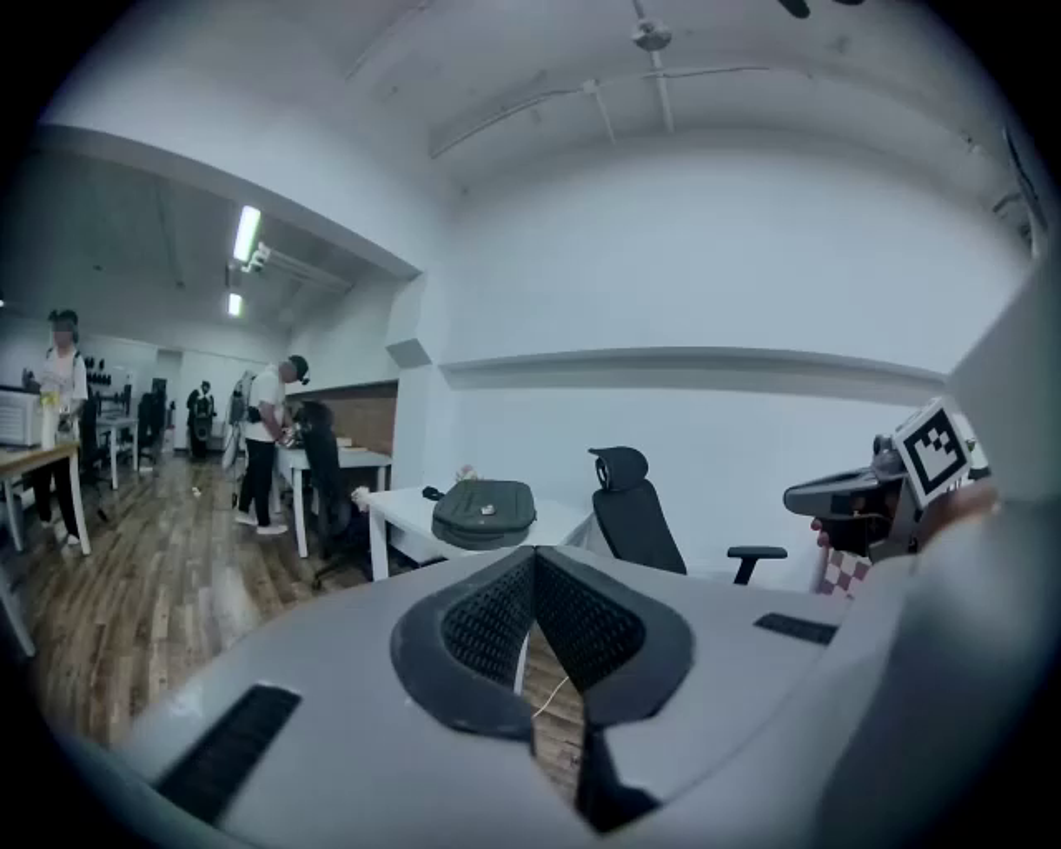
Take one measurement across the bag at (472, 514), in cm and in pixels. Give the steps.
Physical size ~ 30.4 cm
Endpoints: (433, 514), (534, 514)
Size in the image = 534 - 433 = 101 px
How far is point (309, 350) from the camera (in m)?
3.241
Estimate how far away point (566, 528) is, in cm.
80.6
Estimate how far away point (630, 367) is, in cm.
117.0
